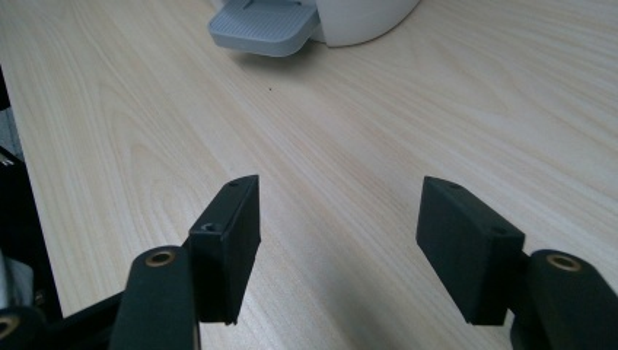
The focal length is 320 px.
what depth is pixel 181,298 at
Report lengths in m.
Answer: 0.055m
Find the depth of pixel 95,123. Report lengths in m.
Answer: 0.223m
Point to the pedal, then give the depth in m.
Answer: 266,29, 0.186m
